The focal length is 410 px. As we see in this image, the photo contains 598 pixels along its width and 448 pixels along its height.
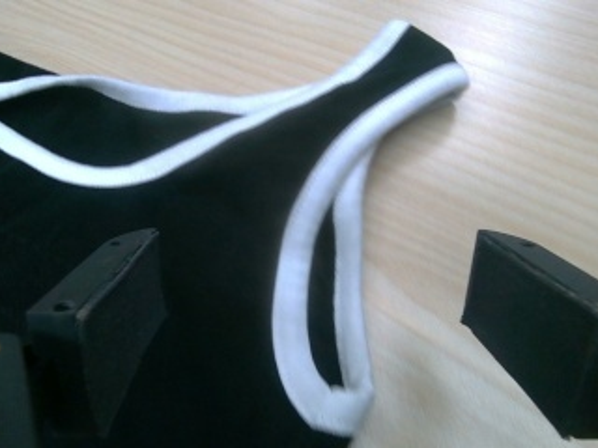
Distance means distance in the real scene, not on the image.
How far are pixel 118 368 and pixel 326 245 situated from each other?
88 millimetres

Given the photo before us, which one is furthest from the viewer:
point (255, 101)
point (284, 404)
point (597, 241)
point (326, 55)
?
point (326, 55)

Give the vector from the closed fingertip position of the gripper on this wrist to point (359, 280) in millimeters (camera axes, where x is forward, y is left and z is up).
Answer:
(30, -19, -13)

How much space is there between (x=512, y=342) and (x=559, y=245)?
89 millimetres

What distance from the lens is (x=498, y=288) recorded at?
0.086m

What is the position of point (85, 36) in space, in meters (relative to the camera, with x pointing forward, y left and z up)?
(0.220, 0.120, 0.106)

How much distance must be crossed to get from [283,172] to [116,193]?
0.066 m

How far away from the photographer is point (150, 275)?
8.7cm

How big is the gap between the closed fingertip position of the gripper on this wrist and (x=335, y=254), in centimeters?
3.6

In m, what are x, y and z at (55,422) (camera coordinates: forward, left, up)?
(0.063, 0.039, -0.032)

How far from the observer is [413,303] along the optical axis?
0.142 meters

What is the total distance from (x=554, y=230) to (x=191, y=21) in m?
0.207

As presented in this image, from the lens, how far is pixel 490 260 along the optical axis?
0.290ft

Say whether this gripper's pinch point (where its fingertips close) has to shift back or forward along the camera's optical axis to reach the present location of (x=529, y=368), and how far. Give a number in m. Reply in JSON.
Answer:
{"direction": "back", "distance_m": 0.034}

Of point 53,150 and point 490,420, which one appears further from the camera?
point 53,150

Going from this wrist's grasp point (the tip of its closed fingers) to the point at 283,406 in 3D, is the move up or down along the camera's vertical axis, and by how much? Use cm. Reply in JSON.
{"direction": "down", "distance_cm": 4.9}

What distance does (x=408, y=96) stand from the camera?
173 mm

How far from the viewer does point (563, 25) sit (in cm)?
22.0

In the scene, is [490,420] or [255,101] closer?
[490,420]

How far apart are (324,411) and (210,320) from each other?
4.6cm

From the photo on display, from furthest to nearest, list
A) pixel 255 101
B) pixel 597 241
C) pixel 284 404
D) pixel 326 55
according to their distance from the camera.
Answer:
1. pixel 326 55
2. pixel 255 101
3. pixel 597 241
4. pixel 284 404

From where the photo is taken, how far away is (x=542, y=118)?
185mm

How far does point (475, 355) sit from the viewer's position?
13.4cm

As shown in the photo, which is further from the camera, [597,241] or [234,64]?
[234,64]

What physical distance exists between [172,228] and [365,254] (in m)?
0.072

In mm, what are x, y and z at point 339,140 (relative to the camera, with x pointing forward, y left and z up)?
(162, -16, 33)

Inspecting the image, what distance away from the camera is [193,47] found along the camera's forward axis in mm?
213
